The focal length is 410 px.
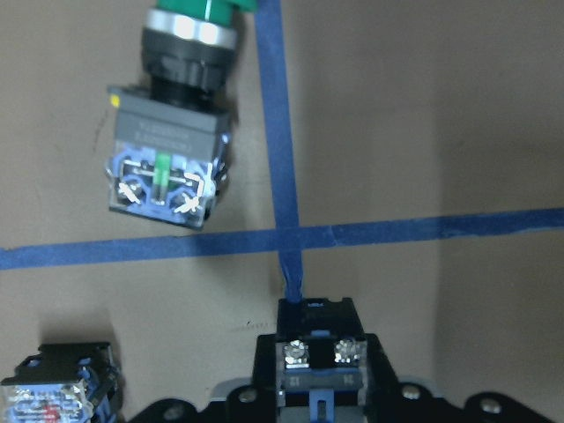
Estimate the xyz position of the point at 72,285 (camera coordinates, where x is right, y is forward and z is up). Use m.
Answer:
(-0.093, 0.180, -0.032)

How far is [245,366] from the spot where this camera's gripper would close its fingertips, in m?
0.046

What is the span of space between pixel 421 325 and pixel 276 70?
0.127m

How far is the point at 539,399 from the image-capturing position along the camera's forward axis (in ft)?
0.645

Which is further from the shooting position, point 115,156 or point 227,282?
point 227,282

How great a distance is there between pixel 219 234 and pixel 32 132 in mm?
84

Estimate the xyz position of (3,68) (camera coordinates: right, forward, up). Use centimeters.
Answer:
(-10.7, 15.4, 5.5)

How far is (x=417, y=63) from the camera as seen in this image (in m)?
0.154

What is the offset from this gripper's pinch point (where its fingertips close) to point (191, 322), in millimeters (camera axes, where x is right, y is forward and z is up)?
(-54, 24, 8)

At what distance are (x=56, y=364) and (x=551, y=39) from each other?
23.5cm

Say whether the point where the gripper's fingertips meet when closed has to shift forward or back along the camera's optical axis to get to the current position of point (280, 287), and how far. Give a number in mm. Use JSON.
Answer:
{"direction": "forward", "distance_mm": 20}

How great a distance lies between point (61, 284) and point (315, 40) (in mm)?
148

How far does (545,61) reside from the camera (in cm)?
15.3

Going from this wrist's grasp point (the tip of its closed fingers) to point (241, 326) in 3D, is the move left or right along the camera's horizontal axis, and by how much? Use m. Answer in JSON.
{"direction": "left", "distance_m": 0.032}

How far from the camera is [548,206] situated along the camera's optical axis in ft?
0.556

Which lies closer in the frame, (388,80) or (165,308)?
(388,80)

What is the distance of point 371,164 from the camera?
0.165 metres

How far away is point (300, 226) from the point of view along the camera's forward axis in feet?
0.565

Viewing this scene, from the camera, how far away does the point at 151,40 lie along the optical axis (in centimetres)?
12.5

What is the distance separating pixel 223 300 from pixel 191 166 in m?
0.071

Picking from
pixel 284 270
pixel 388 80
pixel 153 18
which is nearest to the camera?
pixel 153 18

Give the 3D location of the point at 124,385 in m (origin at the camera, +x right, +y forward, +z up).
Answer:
(-0.076, 0.194, -0.082)

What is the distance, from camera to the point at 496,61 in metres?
0.153

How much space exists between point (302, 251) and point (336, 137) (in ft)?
0.165

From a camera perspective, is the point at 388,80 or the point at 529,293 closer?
the point at 388,80

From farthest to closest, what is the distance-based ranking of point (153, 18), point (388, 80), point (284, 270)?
point (284, 270) → point (388, 80) → point (153, 18)

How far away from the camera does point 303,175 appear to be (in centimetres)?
16.6
